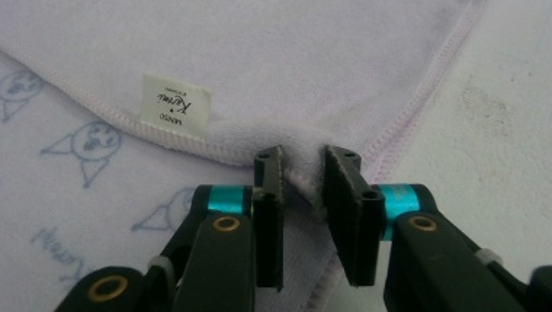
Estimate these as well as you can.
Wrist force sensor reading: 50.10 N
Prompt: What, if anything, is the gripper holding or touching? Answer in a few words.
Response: A fold of pale cloth

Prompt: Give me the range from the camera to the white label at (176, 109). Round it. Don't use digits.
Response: eleven centimetres

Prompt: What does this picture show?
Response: Two black gripper jaws with teal bands are at the edge of a pale lavender cloth with a small white label, which lies on a light surface.

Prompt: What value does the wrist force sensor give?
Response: The wrist force sensor reads 50.10 N.

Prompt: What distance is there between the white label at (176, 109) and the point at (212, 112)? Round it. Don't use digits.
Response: two centimetres

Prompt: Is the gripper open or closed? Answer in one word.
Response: Open

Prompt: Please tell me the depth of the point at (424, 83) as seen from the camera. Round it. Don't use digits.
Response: fifteen centimetres

